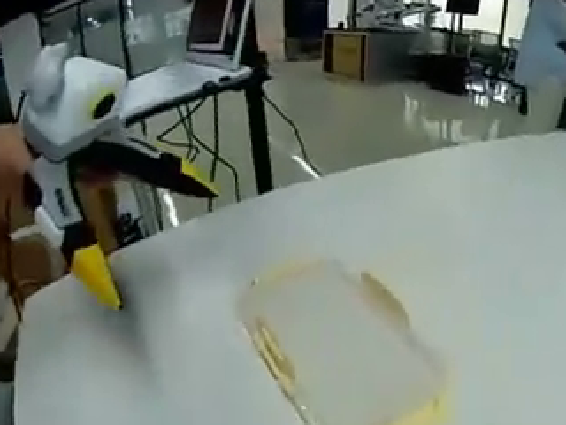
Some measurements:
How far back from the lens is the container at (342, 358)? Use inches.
approximately 10.1in

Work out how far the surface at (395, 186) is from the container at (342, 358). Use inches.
approximately 11.3in

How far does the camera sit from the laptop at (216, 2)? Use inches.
approximately 22.1in

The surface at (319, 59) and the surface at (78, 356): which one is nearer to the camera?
the surface at (78, 356)

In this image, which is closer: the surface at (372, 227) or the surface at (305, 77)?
the surface at (372, 227)

